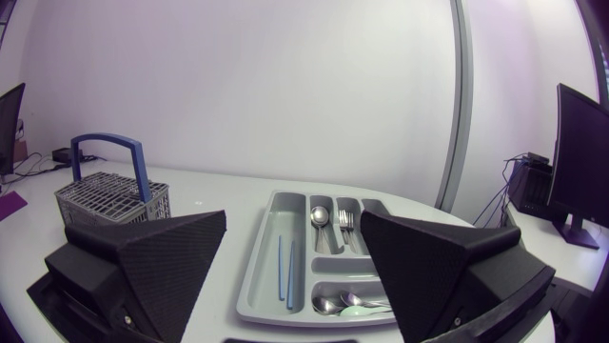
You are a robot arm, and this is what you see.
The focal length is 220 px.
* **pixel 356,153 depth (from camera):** 81.1 cm.
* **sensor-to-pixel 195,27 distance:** 66.9 cm.
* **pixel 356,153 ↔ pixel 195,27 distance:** 81.5 cm.
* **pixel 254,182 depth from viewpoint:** 74.6 cm.
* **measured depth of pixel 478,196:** 84.9 cm.
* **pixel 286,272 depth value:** 32.7 cm.
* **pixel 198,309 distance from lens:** 22.2 cm.
